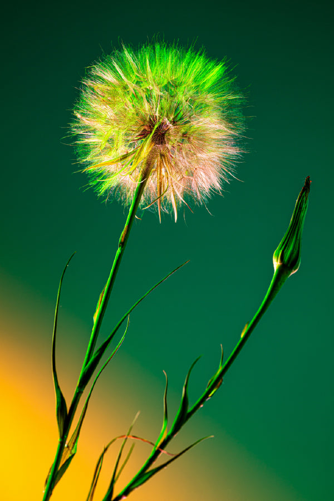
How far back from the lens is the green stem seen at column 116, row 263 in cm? 23.0 cm.
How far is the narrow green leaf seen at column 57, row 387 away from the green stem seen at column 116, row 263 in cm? 6.8 cm.
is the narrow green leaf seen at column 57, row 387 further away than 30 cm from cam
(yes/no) No.
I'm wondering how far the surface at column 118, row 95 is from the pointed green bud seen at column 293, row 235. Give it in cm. 19.9 cm.
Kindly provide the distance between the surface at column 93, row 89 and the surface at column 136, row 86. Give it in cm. 4.7 cm.
